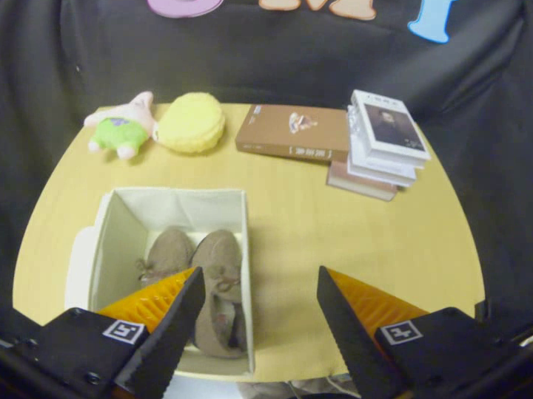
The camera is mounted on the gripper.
width across the brown book at (299, 132):
264 mm.
sensor-to-yellow round plush distance:
515 mm.
